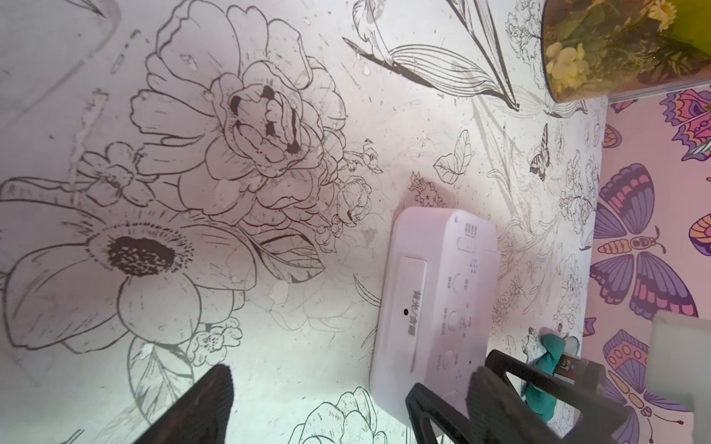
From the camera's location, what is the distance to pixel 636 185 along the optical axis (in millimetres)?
636

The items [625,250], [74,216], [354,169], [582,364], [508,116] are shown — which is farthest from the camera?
[625,250]

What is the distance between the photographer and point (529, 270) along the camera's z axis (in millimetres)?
400

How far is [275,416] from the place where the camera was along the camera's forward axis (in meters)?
0.16

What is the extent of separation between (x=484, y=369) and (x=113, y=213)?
5.97 inches

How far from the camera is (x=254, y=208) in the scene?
15.0cm

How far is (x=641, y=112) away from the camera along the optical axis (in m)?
0.66

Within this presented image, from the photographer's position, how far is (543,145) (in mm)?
419

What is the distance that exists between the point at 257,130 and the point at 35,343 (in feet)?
0.38

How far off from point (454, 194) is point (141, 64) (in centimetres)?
24.0

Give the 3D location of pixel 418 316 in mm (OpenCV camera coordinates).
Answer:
(39, 55, 184)

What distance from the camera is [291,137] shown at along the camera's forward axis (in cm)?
16.2

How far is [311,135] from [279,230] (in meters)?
0.06

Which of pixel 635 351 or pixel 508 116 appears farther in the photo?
pixel 635 351

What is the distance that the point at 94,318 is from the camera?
11.1 centimetres

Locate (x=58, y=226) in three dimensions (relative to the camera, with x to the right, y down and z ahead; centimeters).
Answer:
(-10.8, 0.1, 10.4)

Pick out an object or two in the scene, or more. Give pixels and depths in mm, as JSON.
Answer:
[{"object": "alarm", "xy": [436, 304], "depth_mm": 177}]

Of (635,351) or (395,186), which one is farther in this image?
(635,351)
